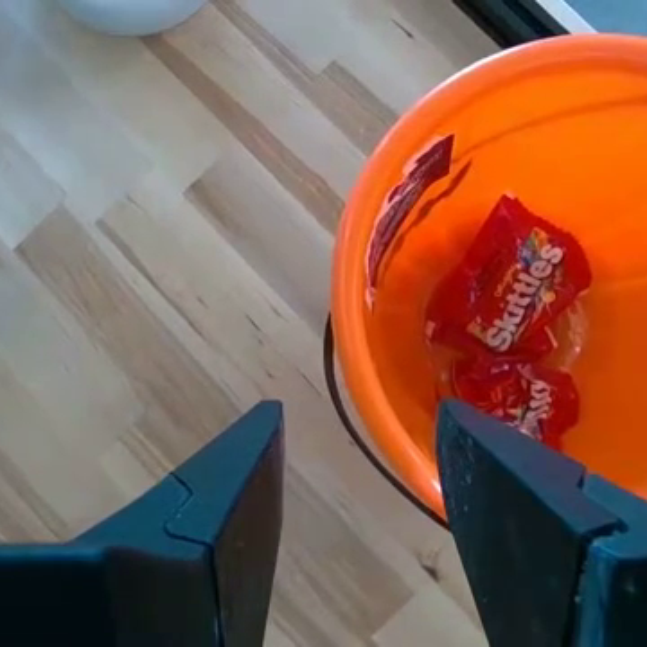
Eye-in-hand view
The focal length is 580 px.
[request] If the camera swivels sideways, in which direction, right or left, is the orange bucket at column 644, row 135 lost before it is ever centred?
[reply] Left.
[request] With col = 1 - int(2 * x / width), which index would the orange bucket at column 644, row 135 get, column 0 or column 1?
[reply] Column 0.
[request] With the gripper at the image centre, which of its sides is more likely to bump the smaller red packet at column 523, row 392, left or right?
[reply] Right.
